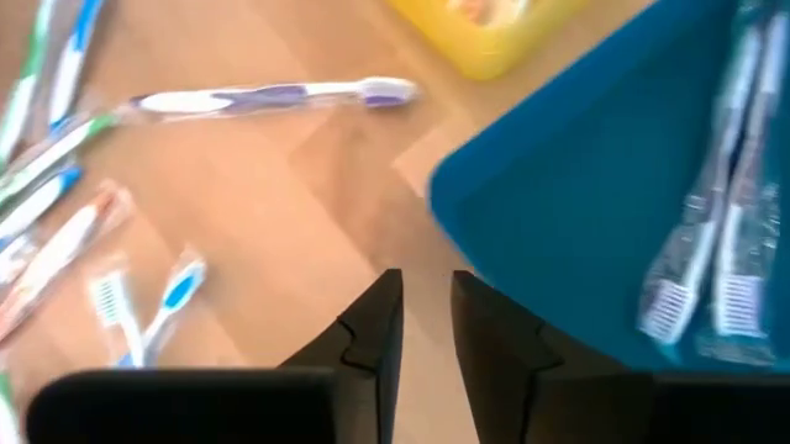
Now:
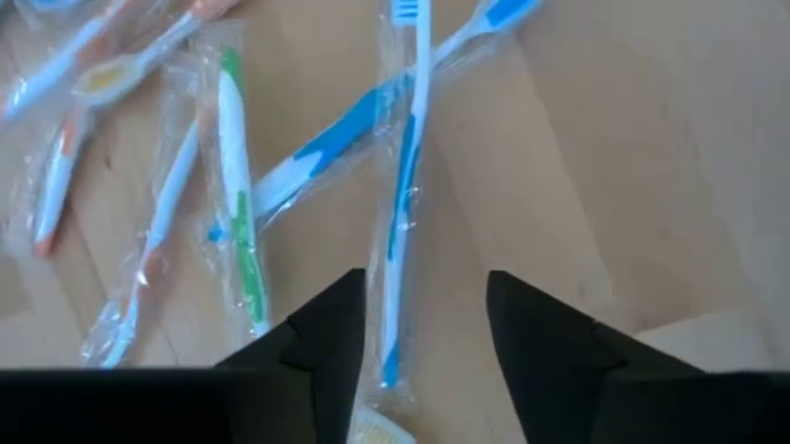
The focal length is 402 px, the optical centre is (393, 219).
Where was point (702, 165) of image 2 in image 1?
hidden
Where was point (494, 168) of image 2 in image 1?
hidden
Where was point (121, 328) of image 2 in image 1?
out of view
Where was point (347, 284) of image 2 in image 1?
on the gripper
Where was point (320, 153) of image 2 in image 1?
hidden
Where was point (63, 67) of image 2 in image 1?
out of view
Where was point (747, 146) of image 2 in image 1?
hidden
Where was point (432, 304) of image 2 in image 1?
out of view
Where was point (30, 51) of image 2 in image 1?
out of view
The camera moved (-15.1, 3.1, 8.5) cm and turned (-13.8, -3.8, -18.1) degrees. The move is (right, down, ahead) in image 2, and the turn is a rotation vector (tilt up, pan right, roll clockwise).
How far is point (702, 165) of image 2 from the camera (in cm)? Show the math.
Match in image 1: hidden, so can't triangulate
Depth by eye ≈ 15.6 cm
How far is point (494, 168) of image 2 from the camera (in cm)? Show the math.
Match in image 1: hidden, so can't triangulate
Depth by eye ≈ 17.0 cm
